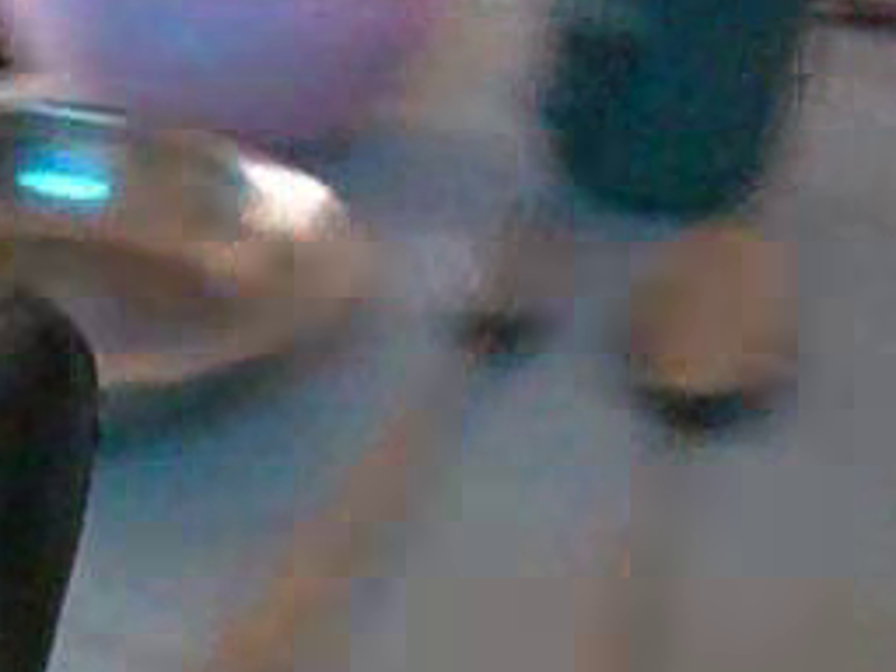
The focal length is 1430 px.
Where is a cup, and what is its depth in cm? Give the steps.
Position in the image: (680, 78)
Endpoints: (553, 17), (794, 58)
Apparent span = √((794 − 553)² + (58 − 17)²) = 244 px
True span ≈ 6.5 cm
Depth = focal length × true span ÷ apparent span = 1430 × 6.5 ÷ 244 = 38.1 cm
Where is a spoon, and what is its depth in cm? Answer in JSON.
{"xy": [712, 306], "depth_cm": 33.5}
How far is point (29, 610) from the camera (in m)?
0.087
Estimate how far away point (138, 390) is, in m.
0.249
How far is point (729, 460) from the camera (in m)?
0.289
